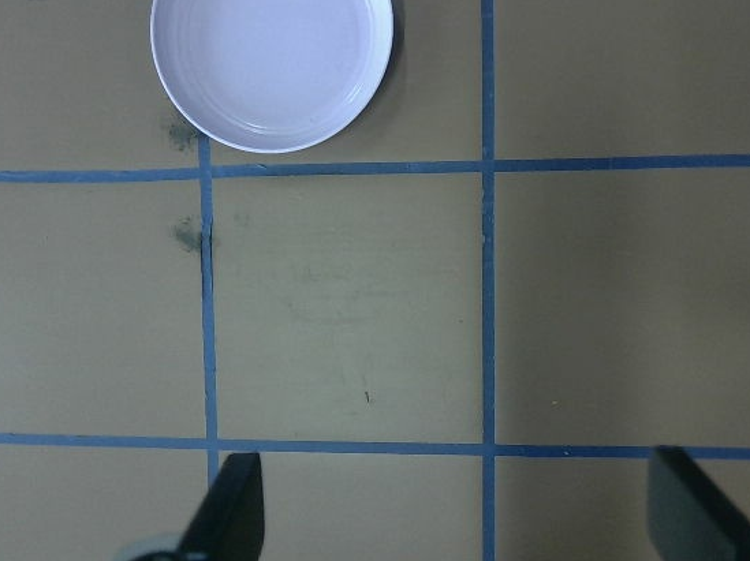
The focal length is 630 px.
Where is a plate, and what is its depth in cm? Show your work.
Pixel: (275, 23)
Opposite edges: (150, 30), (392, 30)
Span in pixels = 392 − 150 = 242 px
True span ≈ 19.7 cm
Distance = focal length × true span / span in pixels = 630 × 19.7 / 242 = 51.3 cm
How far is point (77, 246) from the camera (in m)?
0.55
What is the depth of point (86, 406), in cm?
56.0
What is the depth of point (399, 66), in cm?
52.0
